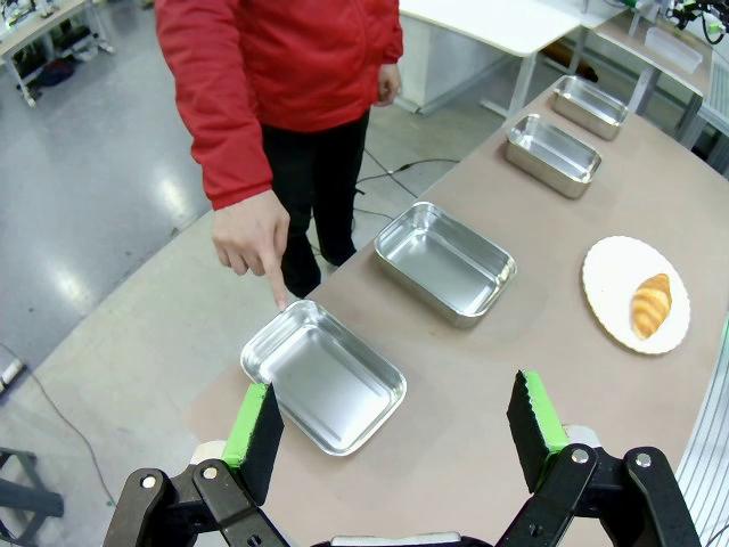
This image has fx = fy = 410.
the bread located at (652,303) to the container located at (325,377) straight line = 50.3 centimetres.
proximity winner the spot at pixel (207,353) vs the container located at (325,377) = The container located at (325,377).
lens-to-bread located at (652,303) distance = 53.2 centimetres.
